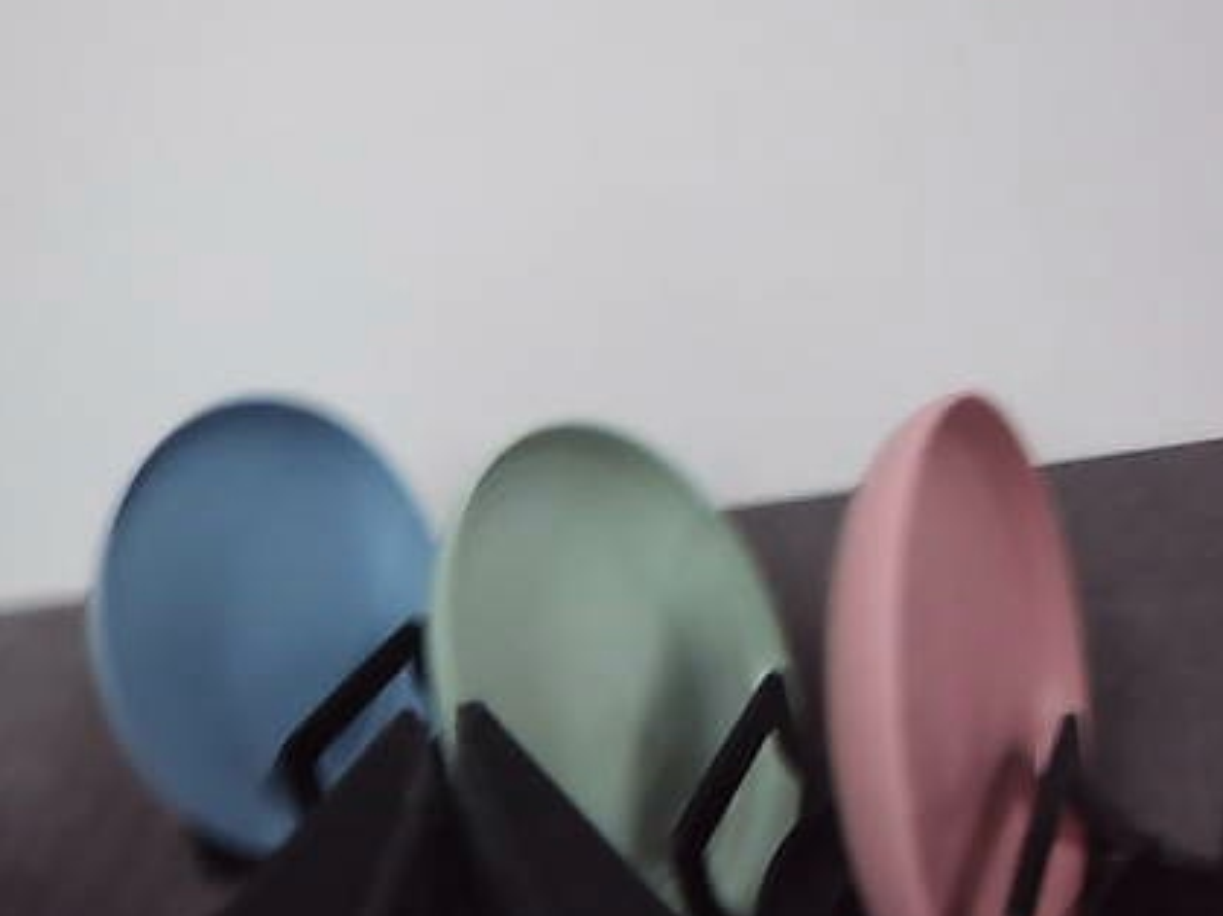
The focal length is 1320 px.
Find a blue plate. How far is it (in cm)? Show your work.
Position in the image: (267, 549)
Edges: (141, 774), (347, 428)
Size in pixels = √((347 - 141)² + (774 - 428)²) = 403 px
True size ≈ 18.1 cm
Depth = focal length · true size / size in pixels = 1320 · 18.1 / 403 = 59.3 cm
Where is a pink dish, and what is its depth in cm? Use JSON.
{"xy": [953, 616], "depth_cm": 45.1}
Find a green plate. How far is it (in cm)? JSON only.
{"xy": [602, 608], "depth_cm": 51.8}
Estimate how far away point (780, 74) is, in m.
0.699
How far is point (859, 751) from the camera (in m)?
0.350
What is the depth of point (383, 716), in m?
0.596
